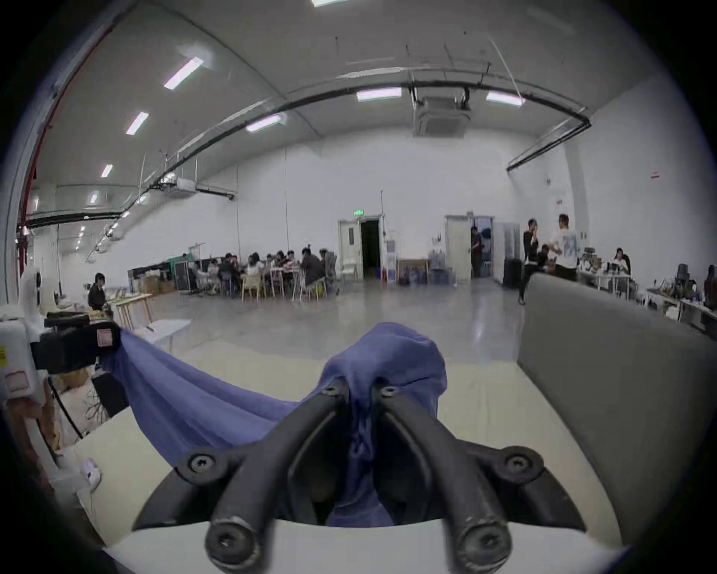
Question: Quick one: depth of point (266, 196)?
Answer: About 720cm.

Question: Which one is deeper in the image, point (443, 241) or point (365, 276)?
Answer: Point (365, 276).

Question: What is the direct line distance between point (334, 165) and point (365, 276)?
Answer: About 405cm.

